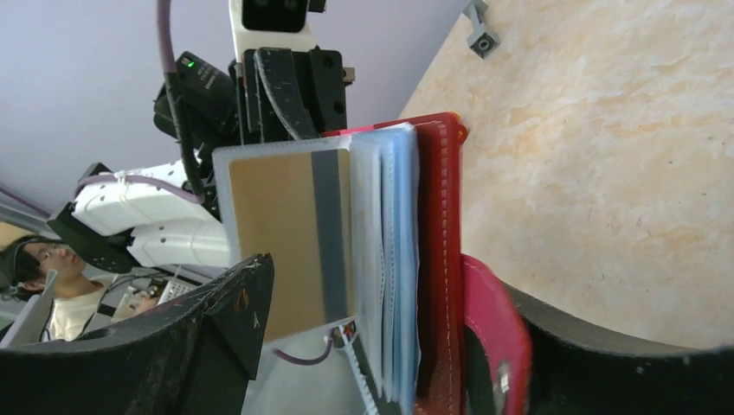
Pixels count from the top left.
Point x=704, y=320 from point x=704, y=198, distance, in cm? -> Estimated: 8.1 centimetres.
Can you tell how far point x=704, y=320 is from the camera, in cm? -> It's 21.6 centimetres away.
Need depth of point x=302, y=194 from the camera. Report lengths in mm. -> Point x=302, y=194 sits about 163 millimetres away.
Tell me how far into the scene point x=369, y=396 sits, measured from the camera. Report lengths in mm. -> That's 431 millimetres.
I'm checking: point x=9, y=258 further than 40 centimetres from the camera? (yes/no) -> Yes.
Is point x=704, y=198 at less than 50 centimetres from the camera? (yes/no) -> Yes.
